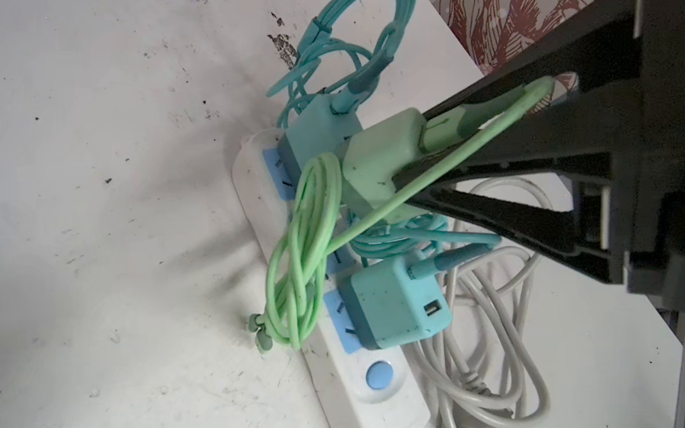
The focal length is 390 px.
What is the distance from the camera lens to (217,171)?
24.7 centimetres

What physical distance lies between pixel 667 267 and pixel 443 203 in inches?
2.65

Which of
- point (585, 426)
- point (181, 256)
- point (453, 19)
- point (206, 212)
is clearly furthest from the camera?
point (453, 19)

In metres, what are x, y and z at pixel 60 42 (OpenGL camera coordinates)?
(-0.171, 0.099, -0.214)

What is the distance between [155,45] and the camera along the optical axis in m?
0.26

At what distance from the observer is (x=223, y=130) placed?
0.866 ft

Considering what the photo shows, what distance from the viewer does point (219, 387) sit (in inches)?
7.58

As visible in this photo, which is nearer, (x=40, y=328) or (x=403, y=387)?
(x=40, y=328)

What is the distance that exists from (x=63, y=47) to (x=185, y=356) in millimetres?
188

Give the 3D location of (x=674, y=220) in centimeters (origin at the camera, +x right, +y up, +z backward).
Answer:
(8.9, -0.2, -13.2)

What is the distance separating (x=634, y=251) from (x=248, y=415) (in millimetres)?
172

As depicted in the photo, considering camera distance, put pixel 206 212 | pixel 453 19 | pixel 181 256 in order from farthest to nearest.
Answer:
pixel 453 19
pixel 206 212
pixel 181 256

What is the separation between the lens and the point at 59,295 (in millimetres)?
161

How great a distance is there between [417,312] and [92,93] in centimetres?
21.6

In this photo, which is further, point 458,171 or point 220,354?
point 220,354

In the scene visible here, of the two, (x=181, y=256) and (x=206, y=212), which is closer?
(x=181, y=256)

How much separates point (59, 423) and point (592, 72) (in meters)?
0.24

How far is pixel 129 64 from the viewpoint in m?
0.24

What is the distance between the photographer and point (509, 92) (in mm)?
160

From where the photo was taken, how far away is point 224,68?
11.32 inches

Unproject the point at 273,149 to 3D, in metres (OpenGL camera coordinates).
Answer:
(-0.044, 0.037, -0.241)

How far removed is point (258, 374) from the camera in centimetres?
20.9

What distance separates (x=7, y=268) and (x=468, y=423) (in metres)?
0.28
